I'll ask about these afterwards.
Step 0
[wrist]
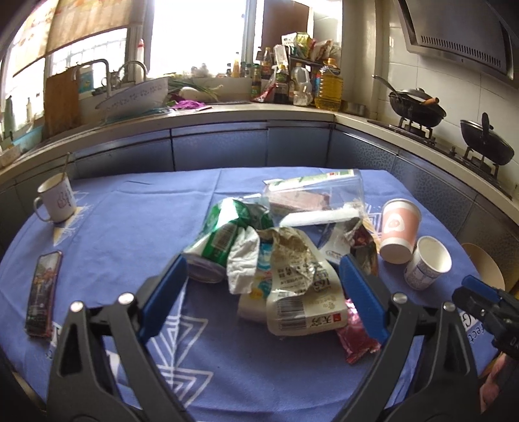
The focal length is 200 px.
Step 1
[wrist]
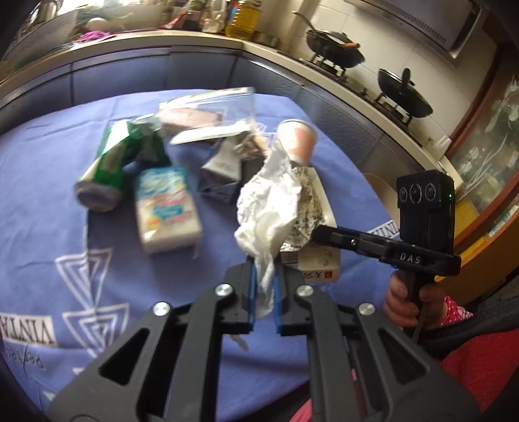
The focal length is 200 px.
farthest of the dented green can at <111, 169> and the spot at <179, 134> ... spot at <179, 134>
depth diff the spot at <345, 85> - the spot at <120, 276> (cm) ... 50.4
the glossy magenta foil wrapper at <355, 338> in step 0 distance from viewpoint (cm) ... 15.1
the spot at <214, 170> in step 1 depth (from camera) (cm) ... 21.6
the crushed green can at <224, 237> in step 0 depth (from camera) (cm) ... 20.1
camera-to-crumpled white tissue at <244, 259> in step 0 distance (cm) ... 18.3
